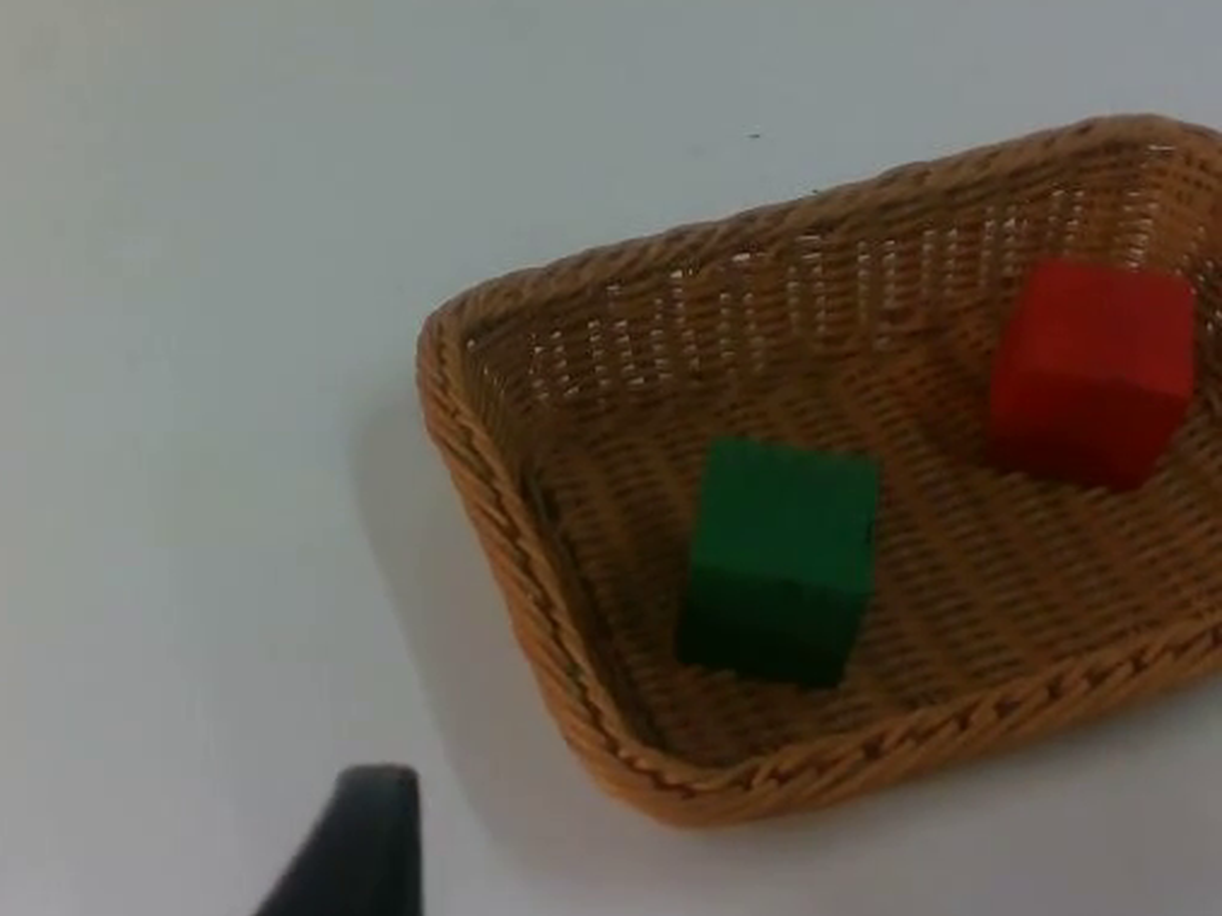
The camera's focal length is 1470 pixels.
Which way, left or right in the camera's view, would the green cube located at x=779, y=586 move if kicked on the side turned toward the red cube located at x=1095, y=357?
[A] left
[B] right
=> [A]
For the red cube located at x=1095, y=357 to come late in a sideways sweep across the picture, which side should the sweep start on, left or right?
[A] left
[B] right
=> [A]
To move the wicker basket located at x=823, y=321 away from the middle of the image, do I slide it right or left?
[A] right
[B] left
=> [A]
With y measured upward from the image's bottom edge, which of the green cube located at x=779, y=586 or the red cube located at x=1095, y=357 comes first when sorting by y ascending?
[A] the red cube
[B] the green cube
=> [B]
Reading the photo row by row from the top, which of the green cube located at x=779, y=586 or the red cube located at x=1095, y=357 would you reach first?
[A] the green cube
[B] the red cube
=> [B]
